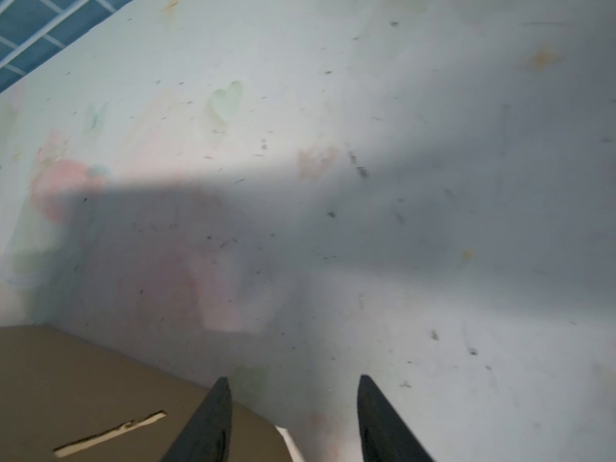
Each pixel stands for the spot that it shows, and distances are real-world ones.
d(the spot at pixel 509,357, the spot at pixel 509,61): 15 cm.
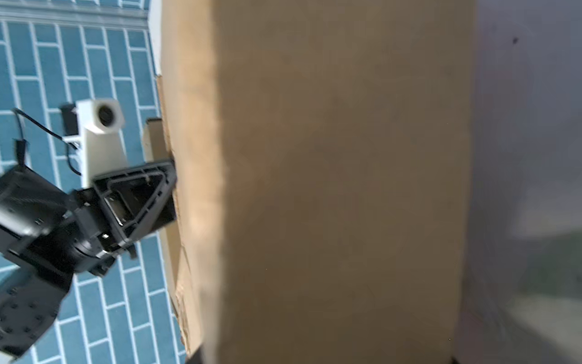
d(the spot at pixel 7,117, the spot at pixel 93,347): 47 cm.
